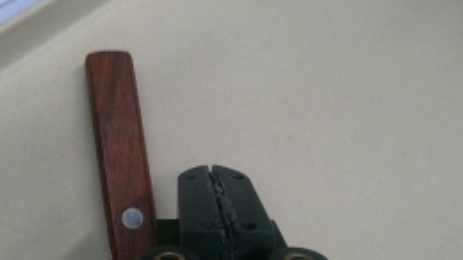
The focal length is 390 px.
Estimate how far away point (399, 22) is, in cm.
18.2
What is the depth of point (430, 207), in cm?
14.2
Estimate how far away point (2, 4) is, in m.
0.15
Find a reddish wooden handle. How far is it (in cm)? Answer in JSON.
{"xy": [114, 102], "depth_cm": 12.7}
